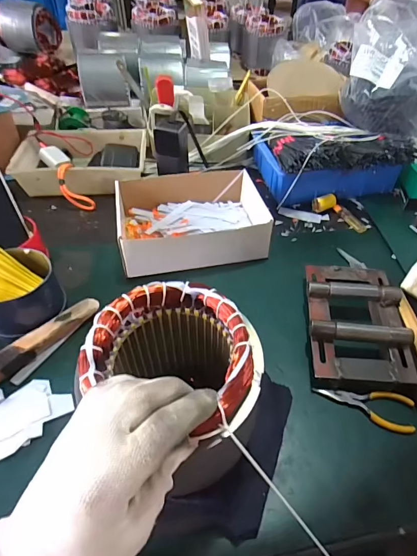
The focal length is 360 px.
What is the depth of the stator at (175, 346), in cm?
33.1
